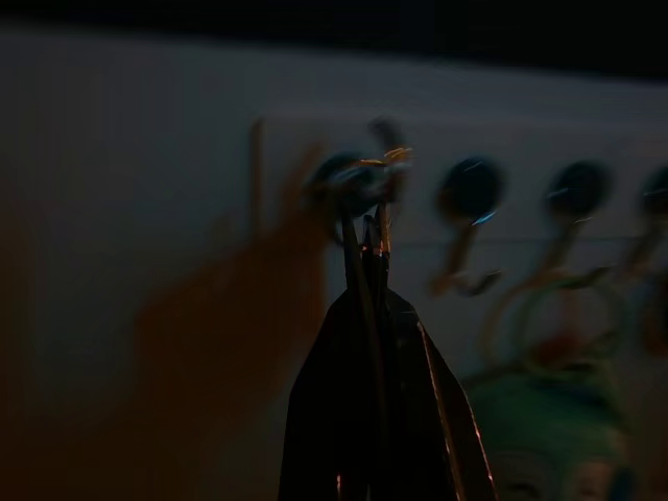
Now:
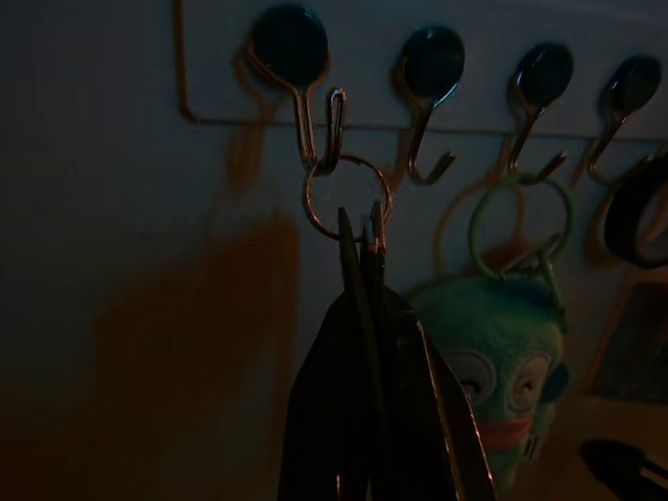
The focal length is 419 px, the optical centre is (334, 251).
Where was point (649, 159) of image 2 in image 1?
out of view
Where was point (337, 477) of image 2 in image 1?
on the gripper
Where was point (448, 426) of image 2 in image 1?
on the gripper
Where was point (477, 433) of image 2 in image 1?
on the gripper
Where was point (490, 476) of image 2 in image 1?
on the gripper
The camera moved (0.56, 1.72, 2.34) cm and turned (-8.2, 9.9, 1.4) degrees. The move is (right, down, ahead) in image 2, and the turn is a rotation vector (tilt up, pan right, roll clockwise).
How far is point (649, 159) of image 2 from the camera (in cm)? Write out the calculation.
Same point in image 1: out of view, so can't triangulate
Estimated depth ≈ 19.3 cm
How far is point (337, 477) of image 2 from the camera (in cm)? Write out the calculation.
Same point in image 1: it moves with the camera, so can't triangulate
Estimated depth ≈ 6.1 cm
